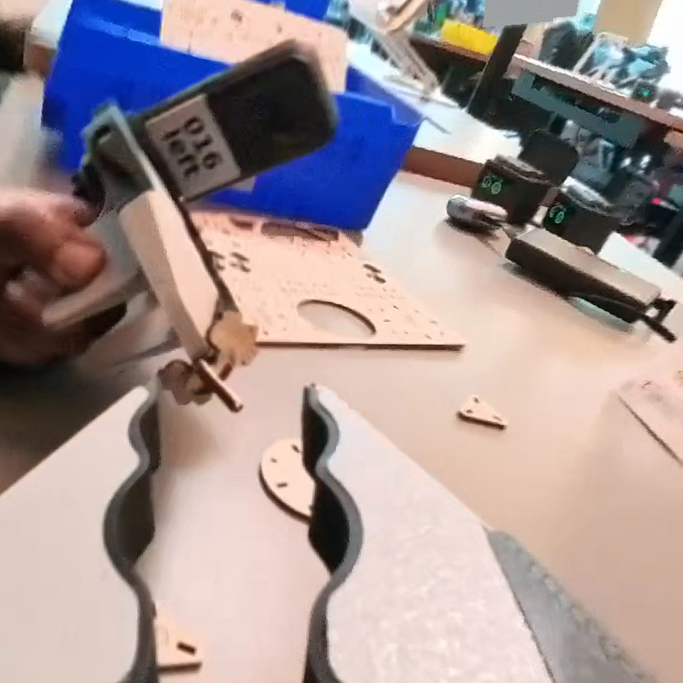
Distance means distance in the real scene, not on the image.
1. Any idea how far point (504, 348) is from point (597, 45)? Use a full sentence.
The distance of point (504, 348) from point (597, 45) is about 299.9 centimeters.
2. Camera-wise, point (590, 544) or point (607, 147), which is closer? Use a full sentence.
Between point (590, 544) and point (607, 147), the one more in the foreground is point (590, 544).
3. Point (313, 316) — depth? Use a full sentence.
Relative to the camera, point (313, 316) sits at a depth of 43.7 centimeters.
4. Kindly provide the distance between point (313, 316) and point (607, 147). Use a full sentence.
As the crow flies, point (313, 316) to point (607, 147) is 350.5 centimeters.
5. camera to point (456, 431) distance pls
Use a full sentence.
Seen from the camera, point (456, 431) lies at a depth of 37.0 centimeters.
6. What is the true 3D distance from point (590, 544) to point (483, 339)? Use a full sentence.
From point (590, 544) to point (483, 339) it is 20.3 centimeters.
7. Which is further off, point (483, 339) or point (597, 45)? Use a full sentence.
Comparing how far point (483, 339) and point (597, 45) are from the camera, the farther is point (597, 45).
